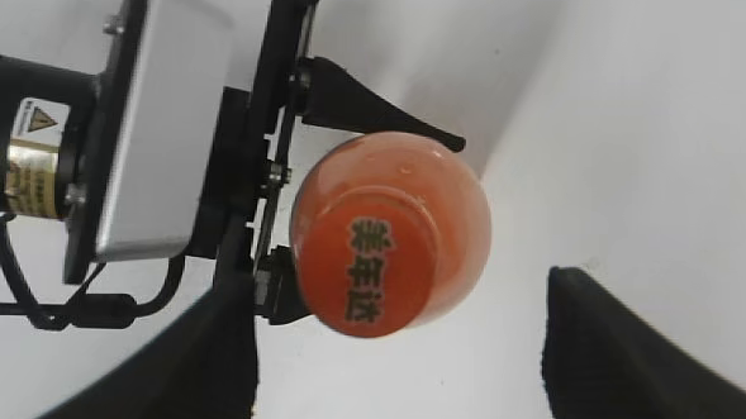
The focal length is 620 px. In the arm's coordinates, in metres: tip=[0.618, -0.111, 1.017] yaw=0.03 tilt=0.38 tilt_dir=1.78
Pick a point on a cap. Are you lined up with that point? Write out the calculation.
Cap: at (370, 268)
Where the gripper would land: (406, 300)
Gap right in the picture ≈ -0.008 m
Gap up in the picture ≈ 0.006 m
Picture right, in the arm's axes = (cos(yaw), sin(yaw)) = (cos(0.03), sin(0.03)) = (1.000, 0.030)
Picture up, in the arm's axes = (-sin(yaw), cos(yaw)) = (-0.030, 1.000)
Move = gap right * picture right + gap up * picture up = -0.008 * (1.000, 0.030) + 0.006 * (-0.030, 1.000) = (-0.008, 0.006) m
New position = tip + move = (0.618, -0.111) + (-0.008, 0.006) = (0.610, -0.105) m
Distance to move = sqrt((-0.008)^2 + 0.006^2) = 0.010 m
Lined up (within 0.02 m)? 0.010 < 0.02, so yes
